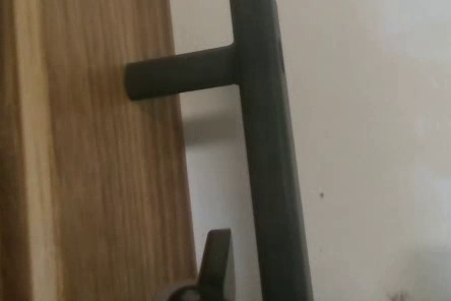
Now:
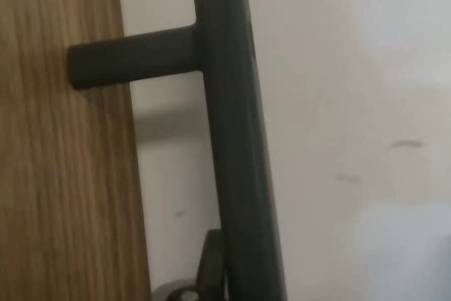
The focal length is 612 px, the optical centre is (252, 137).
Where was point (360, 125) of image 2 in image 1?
out of view
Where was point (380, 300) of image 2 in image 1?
out of view
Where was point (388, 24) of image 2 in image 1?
out of view
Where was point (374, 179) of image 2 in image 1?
out of view
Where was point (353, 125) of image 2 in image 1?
out of view
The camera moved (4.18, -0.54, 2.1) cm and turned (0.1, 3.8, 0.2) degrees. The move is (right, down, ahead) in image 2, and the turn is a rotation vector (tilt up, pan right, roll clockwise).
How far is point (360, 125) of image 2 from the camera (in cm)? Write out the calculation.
In image 1: out of view, so can't triangulate
Estimated depth ≈ 23.8 cm
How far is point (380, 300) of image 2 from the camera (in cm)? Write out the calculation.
In image 1: out of view, so can't triangulate
Estimated depth ≈ 22.8 cm
